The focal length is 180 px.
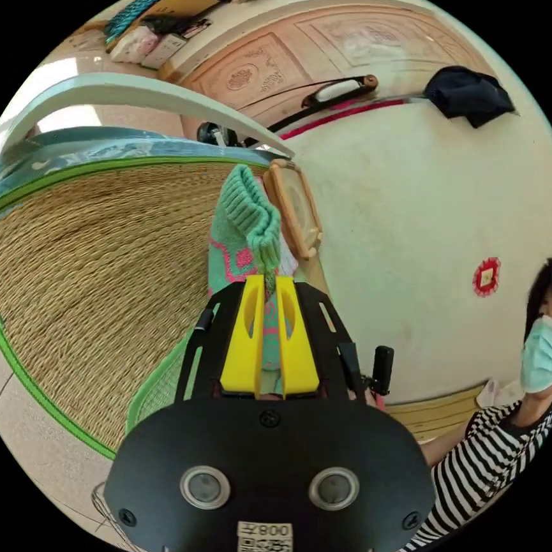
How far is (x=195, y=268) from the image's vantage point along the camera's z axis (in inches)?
11.93

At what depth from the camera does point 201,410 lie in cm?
4.5

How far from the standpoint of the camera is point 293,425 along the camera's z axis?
0.141ft

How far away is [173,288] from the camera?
27.5cm

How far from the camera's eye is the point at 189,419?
0.042 m

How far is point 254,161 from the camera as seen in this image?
0.571 m

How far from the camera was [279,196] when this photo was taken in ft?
2.001

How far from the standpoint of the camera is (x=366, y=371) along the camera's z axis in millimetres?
1202

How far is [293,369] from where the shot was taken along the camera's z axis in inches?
2.64

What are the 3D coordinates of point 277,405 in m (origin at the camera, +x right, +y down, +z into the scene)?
(0.001, 0.042, 0.049)

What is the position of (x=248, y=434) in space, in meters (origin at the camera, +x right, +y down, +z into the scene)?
(-0.008, 0.047, 0.040)

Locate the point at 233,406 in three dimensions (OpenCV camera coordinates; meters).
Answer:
(-0.014, 0.042, 0.048)
